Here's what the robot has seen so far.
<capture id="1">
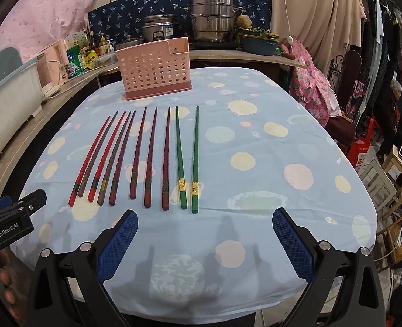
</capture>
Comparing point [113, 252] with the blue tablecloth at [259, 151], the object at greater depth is the blue tablecloth at [259, 151].
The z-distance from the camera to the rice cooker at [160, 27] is 73.6 centimetres.
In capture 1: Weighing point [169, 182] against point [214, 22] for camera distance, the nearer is point [169, 182].
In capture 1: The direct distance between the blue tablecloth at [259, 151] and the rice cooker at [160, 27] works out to 100.0 centimetres.
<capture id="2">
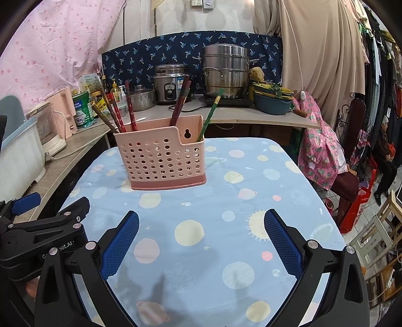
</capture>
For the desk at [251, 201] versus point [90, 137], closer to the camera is the desk at [251, 201].
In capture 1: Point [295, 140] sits 25.8 centimetres from the camera.
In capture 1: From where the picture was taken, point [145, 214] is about 18.2 centimetres away.
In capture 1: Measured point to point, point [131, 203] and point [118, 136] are 15.9 centimetres apart.
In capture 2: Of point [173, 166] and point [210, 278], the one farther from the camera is point [173, 166].
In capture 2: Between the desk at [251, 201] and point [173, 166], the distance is 18.0 centimetres.
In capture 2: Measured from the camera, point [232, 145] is 51.3 centimetres away.
